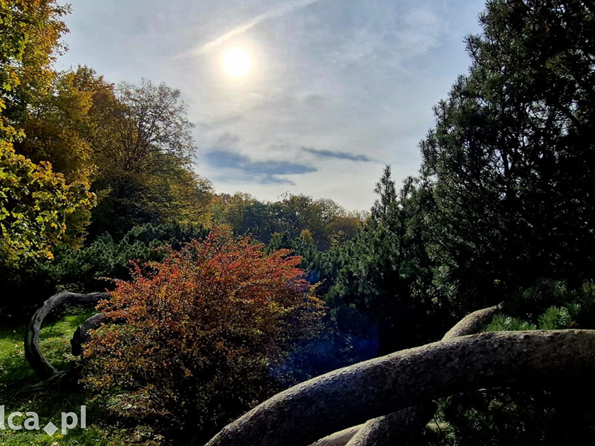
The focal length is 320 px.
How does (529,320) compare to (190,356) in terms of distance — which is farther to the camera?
(190,356)

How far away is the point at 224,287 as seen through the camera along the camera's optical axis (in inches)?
183

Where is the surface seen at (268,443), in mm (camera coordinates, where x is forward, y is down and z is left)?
(1712, 1170, 156)

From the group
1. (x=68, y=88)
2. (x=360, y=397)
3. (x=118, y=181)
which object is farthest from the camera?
(x=118, y=181)

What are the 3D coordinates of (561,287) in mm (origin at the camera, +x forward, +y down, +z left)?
(2524, 487, -1989)

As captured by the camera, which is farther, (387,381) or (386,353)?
(386,353)

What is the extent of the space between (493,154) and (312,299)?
381 centimetres

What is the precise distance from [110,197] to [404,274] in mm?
18715

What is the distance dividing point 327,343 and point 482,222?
3.24 metres

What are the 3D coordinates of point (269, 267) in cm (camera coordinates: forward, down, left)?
(605, 84, 54)

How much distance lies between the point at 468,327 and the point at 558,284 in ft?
2.40

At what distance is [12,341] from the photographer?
23.1ft

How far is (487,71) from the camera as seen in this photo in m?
3.43

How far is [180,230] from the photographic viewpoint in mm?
15626

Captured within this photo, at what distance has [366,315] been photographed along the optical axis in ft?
16.8

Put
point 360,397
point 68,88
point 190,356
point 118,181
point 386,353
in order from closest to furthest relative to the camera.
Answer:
1. point 360,397
2. point 190,356
3. point 386,353
4. point 68,88
5. point 118,181

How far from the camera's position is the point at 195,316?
13.8 feet

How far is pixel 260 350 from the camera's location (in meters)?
4.77

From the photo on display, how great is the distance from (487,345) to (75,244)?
48.5 ft

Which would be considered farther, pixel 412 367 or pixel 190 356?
pixel 190 356

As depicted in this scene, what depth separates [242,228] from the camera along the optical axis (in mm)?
41054

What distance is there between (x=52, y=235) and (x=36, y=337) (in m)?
3.24

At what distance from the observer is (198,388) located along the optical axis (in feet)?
12.4
